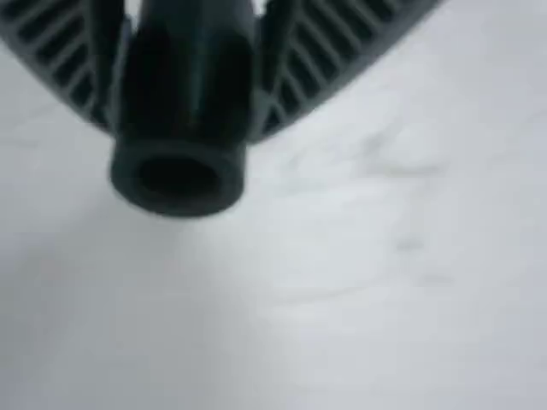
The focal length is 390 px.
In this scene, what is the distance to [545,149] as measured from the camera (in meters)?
0.143

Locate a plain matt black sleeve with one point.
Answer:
(179, 171)
